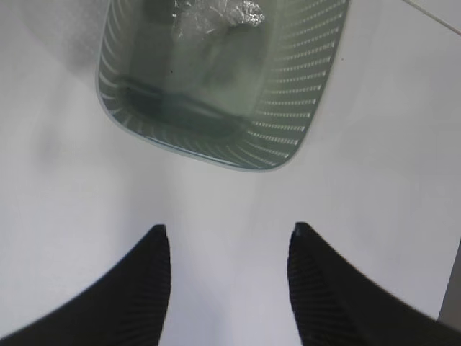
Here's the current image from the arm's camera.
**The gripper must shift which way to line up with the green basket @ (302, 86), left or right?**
right

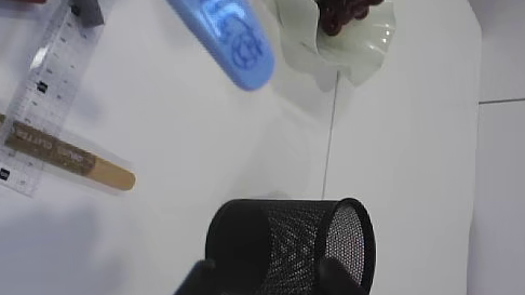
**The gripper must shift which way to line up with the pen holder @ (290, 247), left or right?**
right

